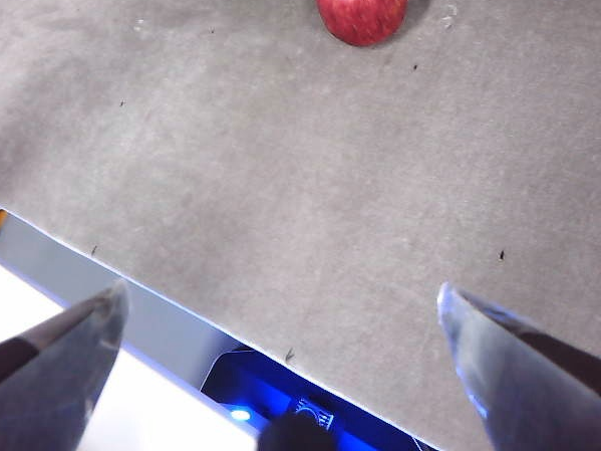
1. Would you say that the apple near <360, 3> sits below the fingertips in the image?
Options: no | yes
no
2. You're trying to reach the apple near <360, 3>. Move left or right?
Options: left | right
right
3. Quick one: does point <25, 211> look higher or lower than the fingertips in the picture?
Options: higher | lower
higher
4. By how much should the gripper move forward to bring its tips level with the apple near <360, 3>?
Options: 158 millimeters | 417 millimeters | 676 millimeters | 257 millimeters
257 millimeters
